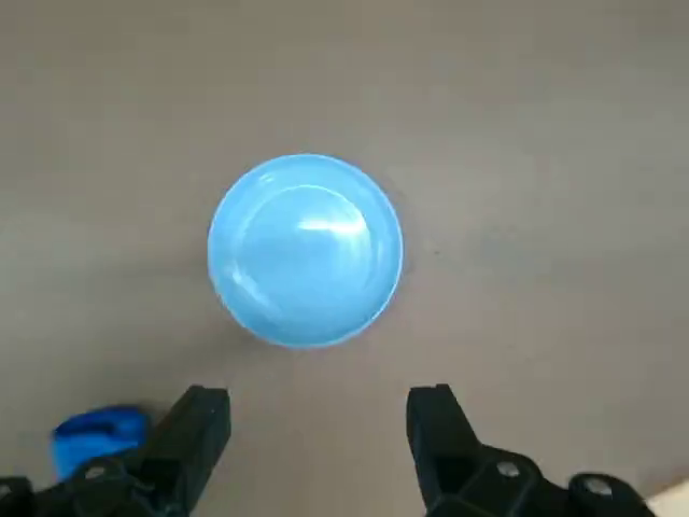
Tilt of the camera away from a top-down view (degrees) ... 5
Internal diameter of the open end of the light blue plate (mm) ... 185
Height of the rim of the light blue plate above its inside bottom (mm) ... 16
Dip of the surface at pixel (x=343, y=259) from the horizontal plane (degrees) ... 1
